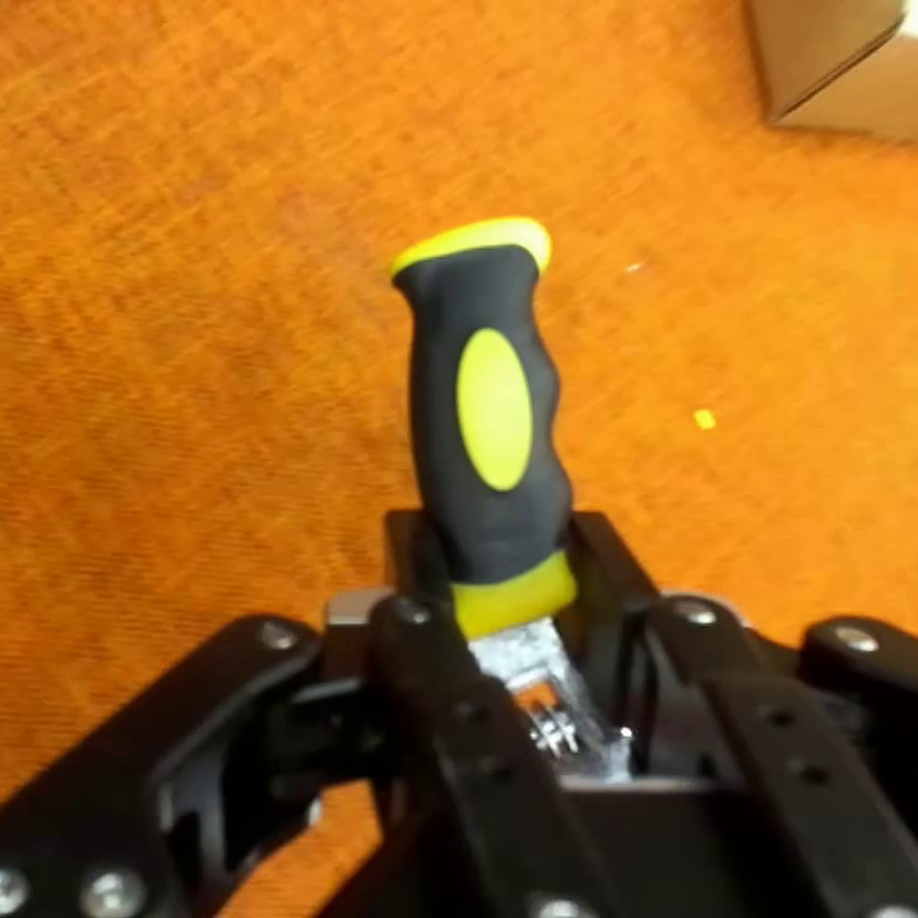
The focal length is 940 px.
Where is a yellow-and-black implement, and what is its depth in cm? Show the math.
Position in the image: (492, 408)
Edge pixels: (420, 520), (570, 496)
Span in pixels = √((570 − 420)² + (520 − 496)²) = 152 px
Real span ≈ 2.7 cm
Depth = focal length × real span ÷ span in pixels = 940 × 2.7 ÷ 152 = 16.7 cm
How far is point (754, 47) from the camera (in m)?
0.344
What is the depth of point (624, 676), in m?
0.137
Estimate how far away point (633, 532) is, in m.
0.288
